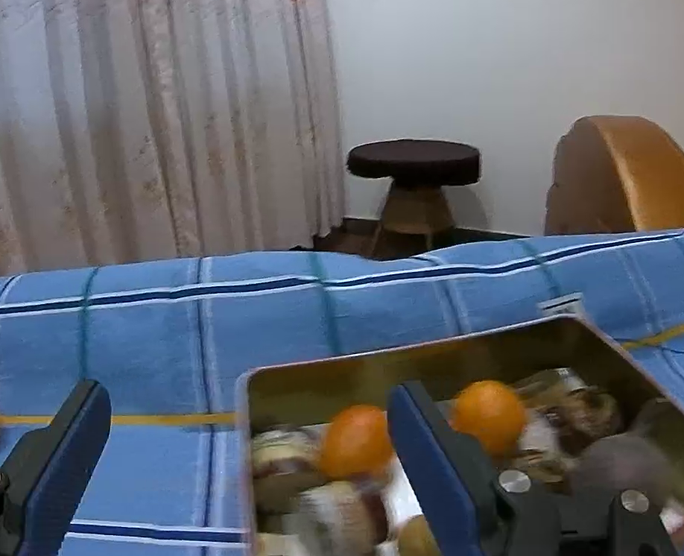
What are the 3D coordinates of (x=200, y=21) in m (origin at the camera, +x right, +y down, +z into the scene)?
(-0.467, -0.920, 1.388)

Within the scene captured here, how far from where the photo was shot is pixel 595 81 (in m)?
1.953

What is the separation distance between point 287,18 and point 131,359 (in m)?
2.074

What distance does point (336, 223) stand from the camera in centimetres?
256.9

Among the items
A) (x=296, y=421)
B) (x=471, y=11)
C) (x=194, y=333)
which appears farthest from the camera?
(x=471, y=11)

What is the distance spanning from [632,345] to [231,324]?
10.93 inches

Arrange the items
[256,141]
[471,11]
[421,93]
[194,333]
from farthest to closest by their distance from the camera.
1. [421,93]
2. [471,11]
3. [256,141]
4. [194,333]

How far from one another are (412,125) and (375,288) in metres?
2.305

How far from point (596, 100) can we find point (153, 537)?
99.90 inches

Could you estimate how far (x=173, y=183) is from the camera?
53.13 inches

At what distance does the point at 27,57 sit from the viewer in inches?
32.93

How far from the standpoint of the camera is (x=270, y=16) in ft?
5.810

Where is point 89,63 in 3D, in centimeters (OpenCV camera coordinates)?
(-67.5, -60.3, 102.4)

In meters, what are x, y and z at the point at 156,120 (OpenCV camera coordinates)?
(-0.554, -0.489, 1.262)

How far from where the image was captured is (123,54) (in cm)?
106.8

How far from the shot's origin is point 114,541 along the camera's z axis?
165 mm

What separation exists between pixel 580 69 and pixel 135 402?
2476 millimetres

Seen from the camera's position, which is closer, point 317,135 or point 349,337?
point 349,337

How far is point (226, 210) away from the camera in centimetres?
166.8

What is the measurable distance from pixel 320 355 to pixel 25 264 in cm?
109.1

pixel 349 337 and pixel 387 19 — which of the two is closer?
pixel 349 337

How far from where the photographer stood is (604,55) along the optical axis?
187.1cm

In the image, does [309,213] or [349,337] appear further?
[309,213]
